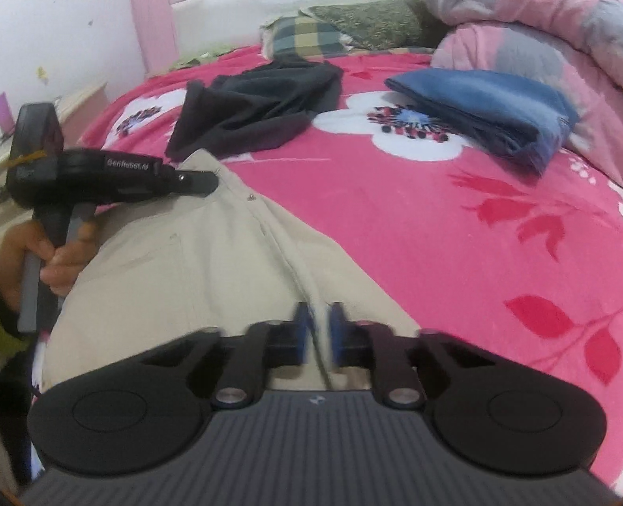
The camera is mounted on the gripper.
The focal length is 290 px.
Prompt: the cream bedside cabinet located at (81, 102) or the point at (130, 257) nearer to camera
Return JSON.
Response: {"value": "point at (130, 257)"}

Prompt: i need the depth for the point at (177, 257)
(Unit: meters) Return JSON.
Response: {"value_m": 0.195}

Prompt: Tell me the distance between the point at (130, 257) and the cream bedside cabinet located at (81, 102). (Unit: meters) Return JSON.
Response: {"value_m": 0.724}

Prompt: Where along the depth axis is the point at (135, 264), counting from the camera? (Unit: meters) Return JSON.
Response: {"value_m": 0.192}

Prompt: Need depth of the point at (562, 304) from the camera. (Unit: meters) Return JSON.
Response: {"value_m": 0.173}

